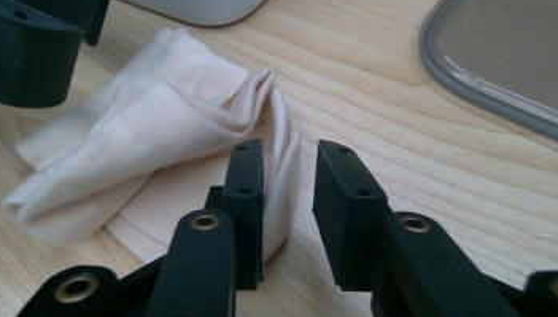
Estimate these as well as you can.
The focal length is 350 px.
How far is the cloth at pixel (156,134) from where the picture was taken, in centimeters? Approximately 9.5 centimeters.
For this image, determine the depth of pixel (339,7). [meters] Approximately 0.191 meters.
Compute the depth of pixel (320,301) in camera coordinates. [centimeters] Approximately 11.3 centimeters.
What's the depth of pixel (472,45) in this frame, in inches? Approximately 6.6 inches.
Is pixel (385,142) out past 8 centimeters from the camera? Yes.
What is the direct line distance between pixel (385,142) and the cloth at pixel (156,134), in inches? Approximately 3.6 inches.
